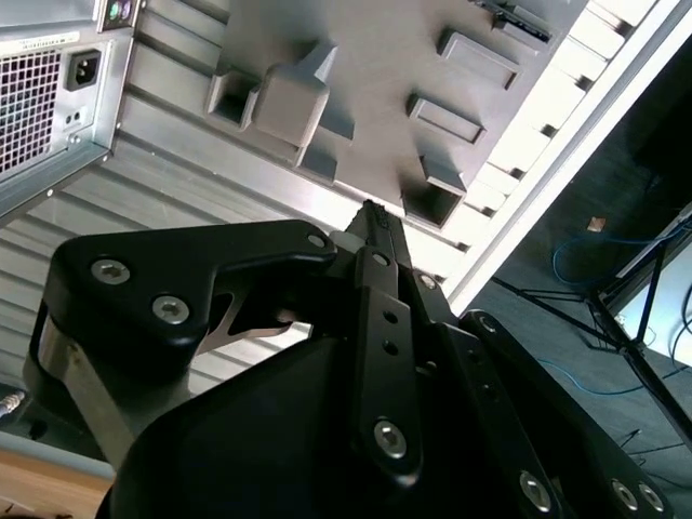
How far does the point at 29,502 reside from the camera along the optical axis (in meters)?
0.85

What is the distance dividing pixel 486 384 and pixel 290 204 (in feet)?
1.01

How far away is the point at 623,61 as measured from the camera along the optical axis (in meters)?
0.30

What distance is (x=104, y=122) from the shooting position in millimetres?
331

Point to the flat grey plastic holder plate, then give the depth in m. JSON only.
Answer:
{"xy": [368, 54], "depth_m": 0.303}

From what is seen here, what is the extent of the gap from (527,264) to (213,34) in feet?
4.21

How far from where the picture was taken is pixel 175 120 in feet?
1.11

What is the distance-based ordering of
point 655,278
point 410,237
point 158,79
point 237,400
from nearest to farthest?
1. point 237,400
2. point 158,79
3. point 410,237
4. point 655,278

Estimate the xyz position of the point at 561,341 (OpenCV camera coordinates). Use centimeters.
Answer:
(76.8, 30.2, 150.7)

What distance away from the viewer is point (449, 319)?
11.3cm

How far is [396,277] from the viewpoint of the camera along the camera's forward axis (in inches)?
4.57

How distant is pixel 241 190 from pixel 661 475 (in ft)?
7.94

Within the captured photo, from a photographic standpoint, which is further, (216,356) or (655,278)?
(655,278)

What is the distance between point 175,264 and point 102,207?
1.165ft

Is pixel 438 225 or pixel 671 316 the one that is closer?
pixel 438 225

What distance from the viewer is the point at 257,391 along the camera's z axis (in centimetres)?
6.9

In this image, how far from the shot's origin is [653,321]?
1.30 metres

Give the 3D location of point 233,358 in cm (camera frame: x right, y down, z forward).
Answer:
(-12.5, 11.4, 47.7)
